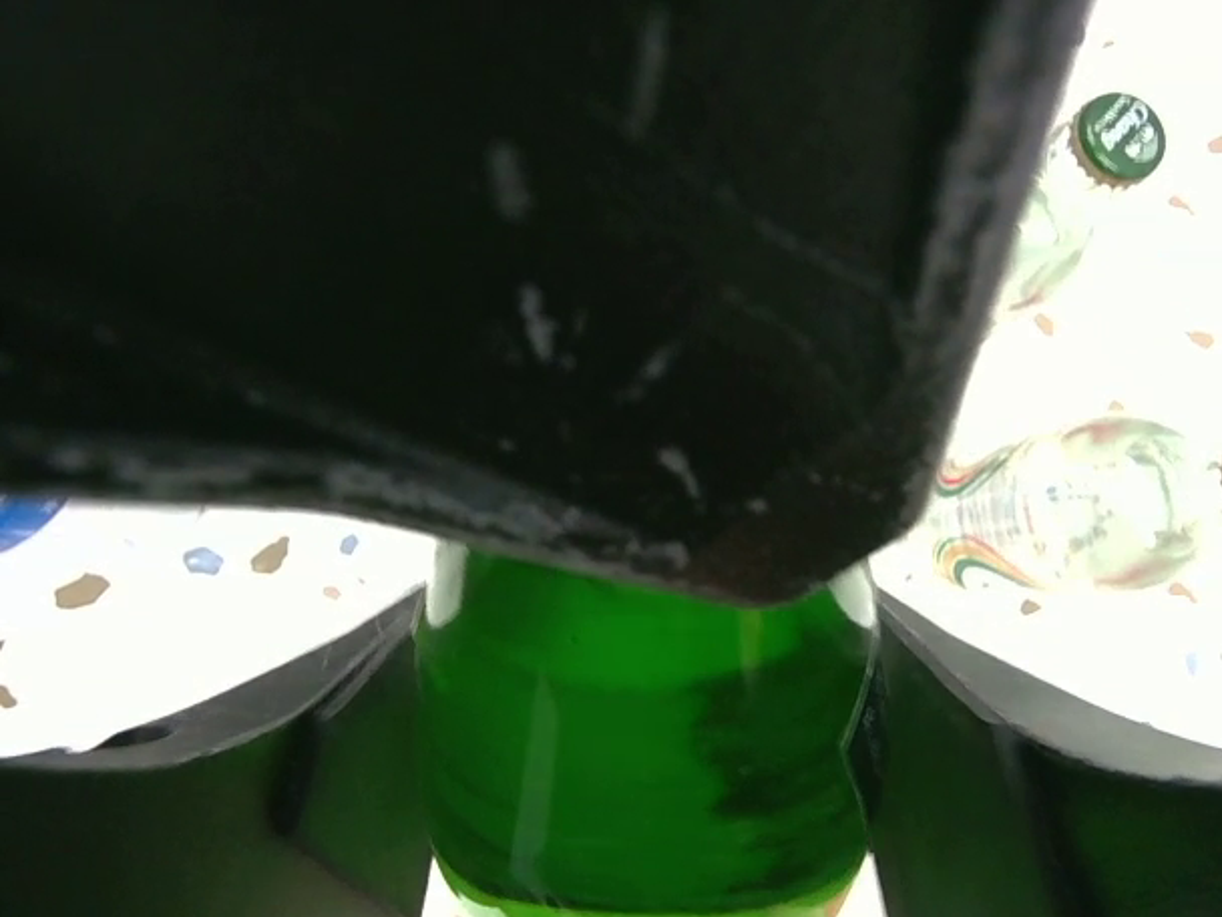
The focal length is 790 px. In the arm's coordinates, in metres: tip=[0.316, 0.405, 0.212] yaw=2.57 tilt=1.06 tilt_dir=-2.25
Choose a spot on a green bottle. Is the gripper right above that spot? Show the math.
Green bottle: pixel (646, 799)
Going straight down, the gripper lands at: (571, 613)
Gap right in the image ≈ -0.011 m (measured parallel to the ground, though from here the point appears right of the landing spot)
Gap up in the image ≈ -0.027 m
Image right, in the arm's axes = (cos(yaw), sin(yaw)) = (cos(2.57), sin(2.57)) = (-0.841, 0.541)
Image up, in the arm's axes = (-sin(yaw), cos(yaw)) = (-0.541, -0.841)
Move = gap right × image right + gap up × image up = -0.011 × (-0.841, 0.541) + (-0.027) × (-0.541, -0.841) = (0.024, 0.017) m
Target = tip + move = (0.316, 0.405) + (0.024, 0.017) = (0.340, 0.422) m
Length of the move = √(0.024² + 0.017²) = 0.029 m
Lined up (within 0.02 m)? 0.029 ≥ 0.02, so no
